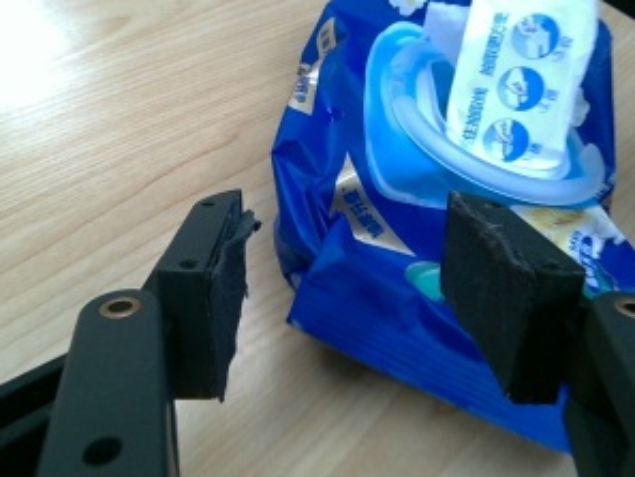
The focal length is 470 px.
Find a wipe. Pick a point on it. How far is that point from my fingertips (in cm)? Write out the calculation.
Where the fingertips would meet: at (340, 228), depth ~ 11.2 cm
Wipe: at (533, 22), depth ~ 14.9 cm
Forward = object depth - fingertip depth = 14.9 - 11.2 = 3.7 cm
Right of the fingertips ~ 6.6 cm
Down from the fingertips ~ -6.6 cm
Total distance = sqrt(forward**2 + right**2 + down**2) = sqrt(3.7**2 + 6.6**2 + (-6.6)**2) = 10.0 cm
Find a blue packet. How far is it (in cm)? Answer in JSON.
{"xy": [370, 170], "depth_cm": 14.9}
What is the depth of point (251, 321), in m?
0.152
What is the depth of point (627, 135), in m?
0.255
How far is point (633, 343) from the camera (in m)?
0.061
